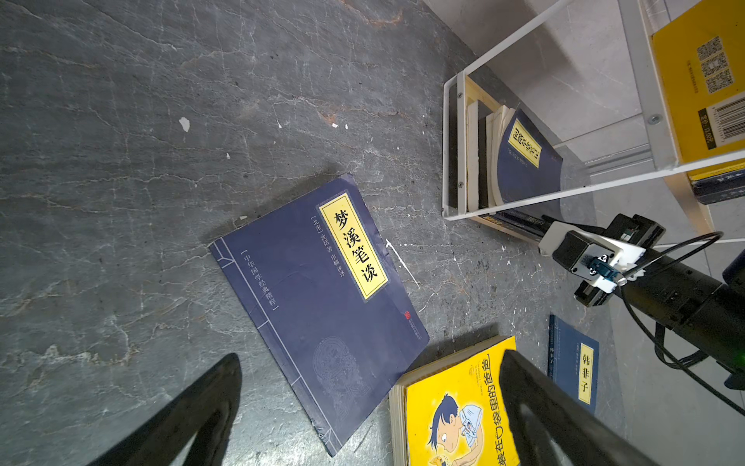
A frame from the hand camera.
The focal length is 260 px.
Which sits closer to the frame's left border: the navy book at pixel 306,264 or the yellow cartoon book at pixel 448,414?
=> the navy book
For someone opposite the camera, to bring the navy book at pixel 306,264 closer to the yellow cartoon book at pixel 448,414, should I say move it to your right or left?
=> left
